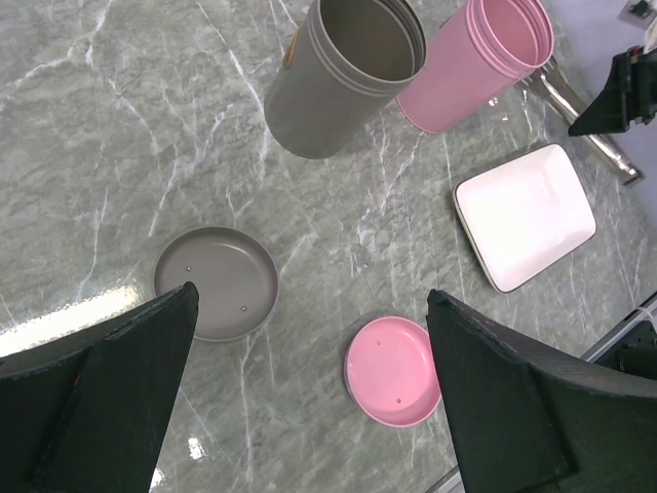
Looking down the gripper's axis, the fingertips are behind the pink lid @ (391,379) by 3.5 in.
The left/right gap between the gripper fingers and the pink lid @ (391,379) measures 2.9 in to the right.
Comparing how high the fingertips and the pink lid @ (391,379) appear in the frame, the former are higher.
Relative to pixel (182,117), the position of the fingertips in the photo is lower.
